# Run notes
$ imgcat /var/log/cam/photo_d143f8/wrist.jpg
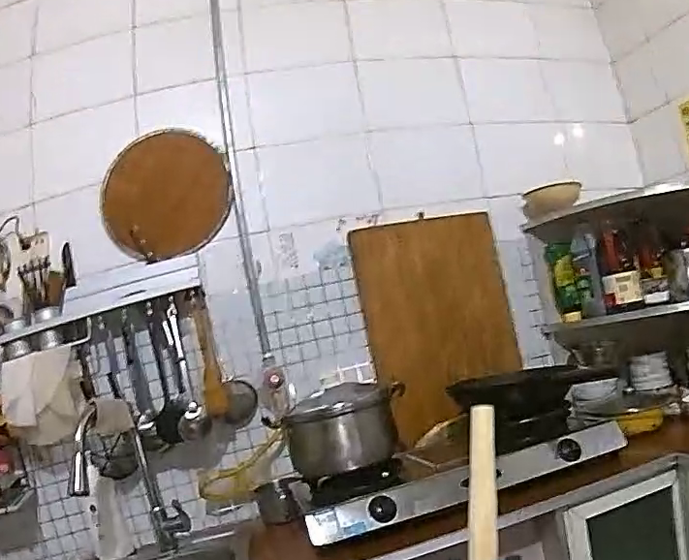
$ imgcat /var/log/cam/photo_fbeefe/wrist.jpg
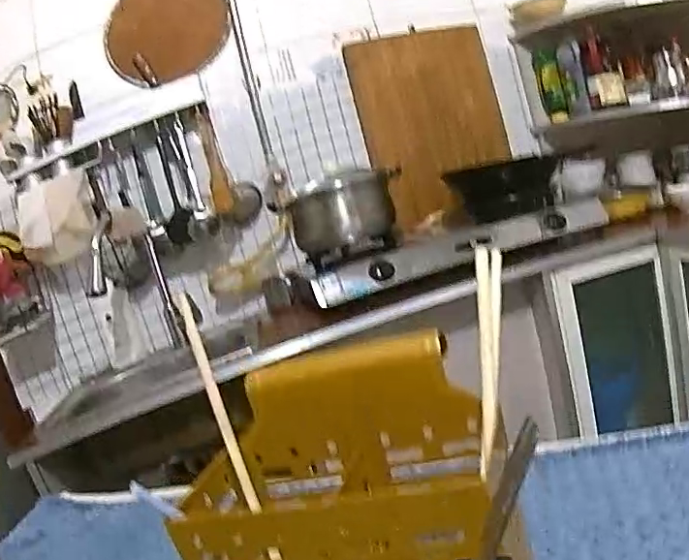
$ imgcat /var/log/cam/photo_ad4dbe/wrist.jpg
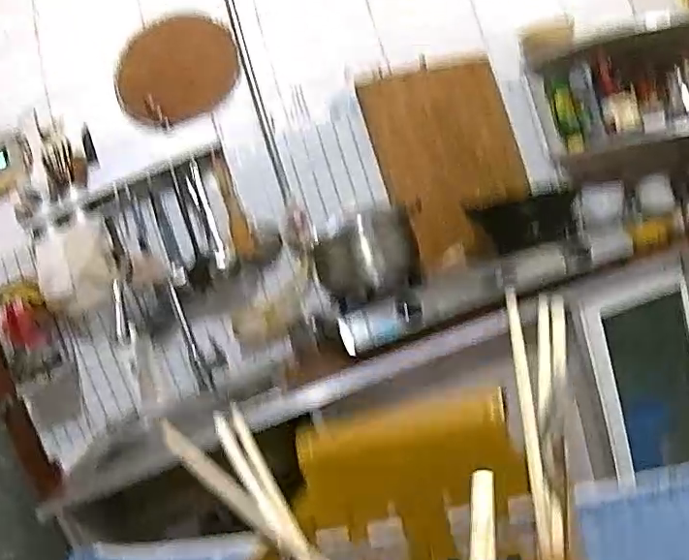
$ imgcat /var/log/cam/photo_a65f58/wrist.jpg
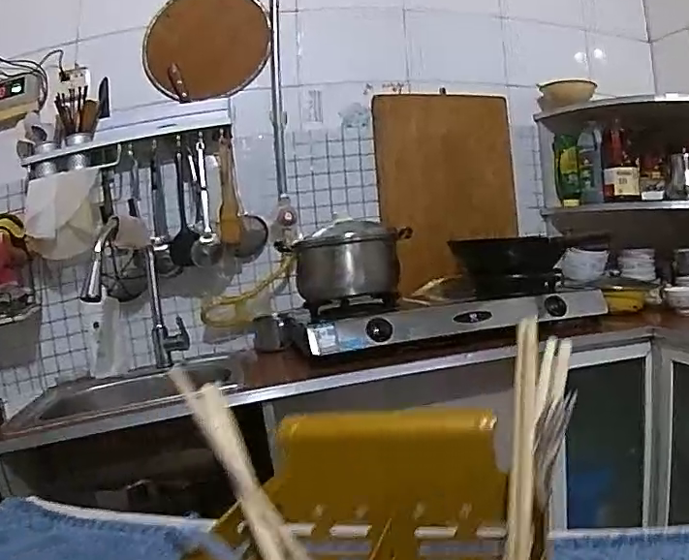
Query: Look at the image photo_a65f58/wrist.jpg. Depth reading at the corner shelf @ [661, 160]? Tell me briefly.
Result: Roughly 1.67m.
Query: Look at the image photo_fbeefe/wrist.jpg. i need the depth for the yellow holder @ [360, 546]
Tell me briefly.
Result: Around 0.22m.
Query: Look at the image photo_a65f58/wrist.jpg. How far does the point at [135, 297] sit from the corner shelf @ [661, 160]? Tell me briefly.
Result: 1.61m or so.
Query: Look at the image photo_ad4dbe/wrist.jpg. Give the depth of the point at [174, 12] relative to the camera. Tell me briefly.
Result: Approximately 1.64m.
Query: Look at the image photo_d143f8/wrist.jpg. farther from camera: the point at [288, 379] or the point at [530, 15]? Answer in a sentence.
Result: The point at [530, 15] is more distant.
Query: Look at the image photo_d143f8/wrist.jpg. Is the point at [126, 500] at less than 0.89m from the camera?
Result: No.
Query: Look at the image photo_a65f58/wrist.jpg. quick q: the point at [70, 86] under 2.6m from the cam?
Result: Yes.
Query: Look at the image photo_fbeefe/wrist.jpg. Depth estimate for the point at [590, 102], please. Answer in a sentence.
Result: The camera is 1.65m from the point at [590, 102].
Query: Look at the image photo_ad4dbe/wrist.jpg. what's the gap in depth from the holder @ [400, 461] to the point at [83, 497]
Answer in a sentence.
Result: The point at [83, 497] is farther by 0.79m.
